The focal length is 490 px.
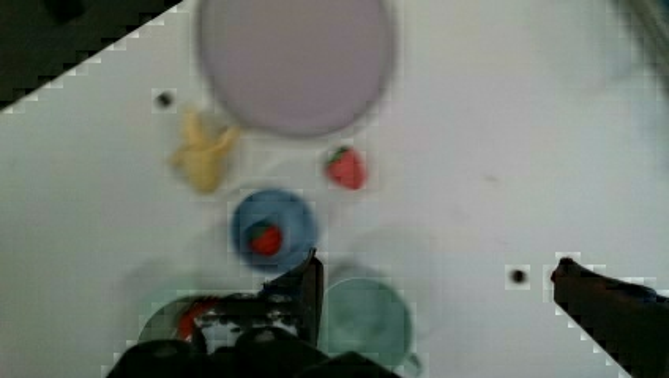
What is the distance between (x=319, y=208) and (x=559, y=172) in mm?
308

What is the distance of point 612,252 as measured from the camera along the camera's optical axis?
0.620 metres

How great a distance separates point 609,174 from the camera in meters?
0.621

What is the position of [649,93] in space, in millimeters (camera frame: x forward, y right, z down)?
(620, 389, -114)

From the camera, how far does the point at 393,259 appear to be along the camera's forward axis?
619mm

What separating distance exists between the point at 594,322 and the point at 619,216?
0.551m

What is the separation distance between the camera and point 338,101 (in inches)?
24.12

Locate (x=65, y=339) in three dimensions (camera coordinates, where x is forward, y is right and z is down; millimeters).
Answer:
(620, -352, 199)

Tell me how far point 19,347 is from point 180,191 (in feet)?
0.939

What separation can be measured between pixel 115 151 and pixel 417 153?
0.380 m

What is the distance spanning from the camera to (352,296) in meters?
0.609

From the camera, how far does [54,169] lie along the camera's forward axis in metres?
0.613

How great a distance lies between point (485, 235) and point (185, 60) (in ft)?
1.440

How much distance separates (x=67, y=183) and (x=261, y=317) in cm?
60.0

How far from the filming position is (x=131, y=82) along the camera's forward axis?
2.023 ft

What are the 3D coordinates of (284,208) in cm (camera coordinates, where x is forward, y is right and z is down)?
(61.1, -7.3, 3.2)

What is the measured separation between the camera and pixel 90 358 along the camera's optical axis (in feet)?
2.035

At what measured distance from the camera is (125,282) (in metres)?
0.622
